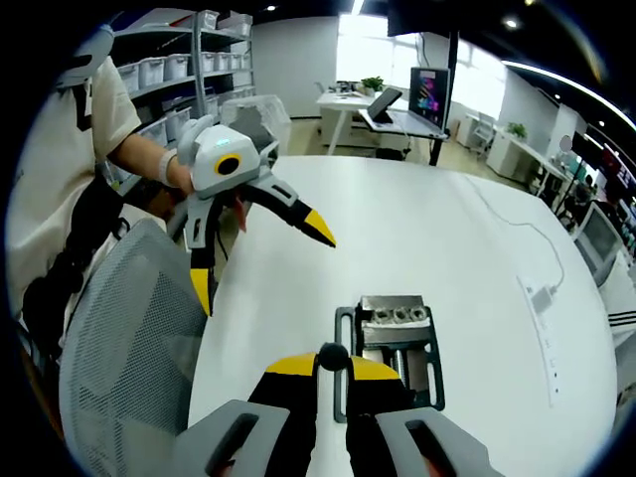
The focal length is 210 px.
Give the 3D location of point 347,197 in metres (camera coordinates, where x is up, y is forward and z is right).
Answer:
(0.123, 0.454, 0.040)

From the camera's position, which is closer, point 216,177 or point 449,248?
point 216,177

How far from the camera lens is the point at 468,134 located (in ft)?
9.635

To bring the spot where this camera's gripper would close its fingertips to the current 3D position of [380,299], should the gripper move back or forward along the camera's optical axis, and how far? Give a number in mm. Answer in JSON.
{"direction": "forward", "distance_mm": 116}

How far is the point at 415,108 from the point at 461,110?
4002mm

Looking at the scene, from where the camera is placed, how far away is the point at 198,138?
15.3cm

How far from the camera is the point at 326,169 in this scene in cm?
54.6

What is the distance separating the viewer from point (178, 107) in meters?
1.189

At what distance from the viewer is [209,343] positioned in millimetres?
232

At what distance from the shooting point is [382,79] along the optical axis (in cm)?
219.7

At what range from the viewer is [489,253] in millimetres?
356

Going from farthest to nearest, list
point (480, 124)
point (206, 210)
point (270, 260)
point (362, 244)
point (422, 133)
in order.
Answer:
point (480, 124) → point (422, 133) → point (362, 244) → point (270, 260) → point (206, 210)

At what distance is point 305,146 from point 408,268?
2.789m

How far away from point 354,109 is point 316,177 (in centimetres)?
160.9

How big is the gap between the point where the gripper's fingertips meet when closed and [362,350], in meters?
0.107

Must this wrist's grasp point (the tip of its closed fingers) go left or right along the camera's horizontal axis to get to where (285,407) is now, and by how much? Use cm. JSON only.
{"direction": "left", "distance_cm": 1.9}

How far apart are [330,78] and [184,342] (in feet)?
14.615

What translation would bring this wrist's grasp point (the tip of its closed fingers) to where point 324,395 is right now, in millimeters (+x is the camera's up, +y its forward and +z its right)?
(-101, 77, -10)

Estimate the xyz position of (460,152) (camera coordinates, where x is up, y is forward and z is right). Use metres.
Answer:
(1.828, 2.972, 2.385)

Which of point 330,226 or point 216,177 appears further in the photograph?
point 330,226

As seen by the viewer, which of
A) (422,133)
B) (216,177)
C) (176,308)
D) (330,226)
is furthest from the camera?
(422,133)

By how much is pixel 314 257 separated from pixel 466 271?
275 mm

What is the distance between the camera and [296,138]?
9.457 feet

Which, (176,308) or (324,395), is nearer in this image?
(324,395)

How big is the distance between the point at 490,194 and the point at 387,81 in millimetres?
3970

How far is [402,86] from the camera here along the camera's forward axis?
2970 mm

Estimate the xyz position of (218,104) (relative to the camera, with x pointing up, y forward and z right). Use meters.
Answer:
(1.613, 1.632, -1.208)
